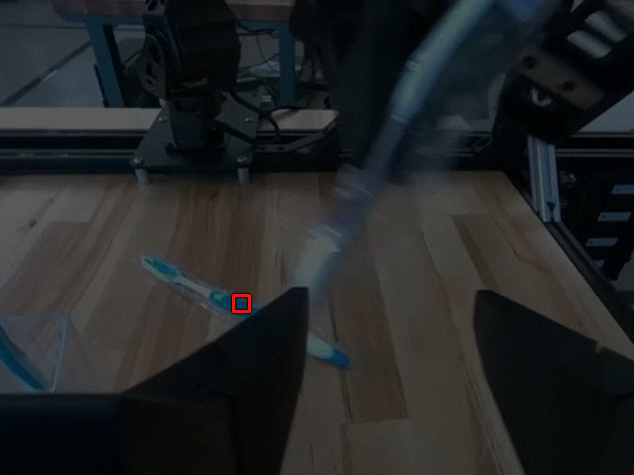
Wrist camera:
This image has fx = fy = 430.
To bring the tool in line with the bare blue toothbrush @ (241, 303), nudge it left.
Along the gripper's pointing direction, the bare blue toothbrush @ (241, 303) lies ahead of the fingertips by 0.189m.
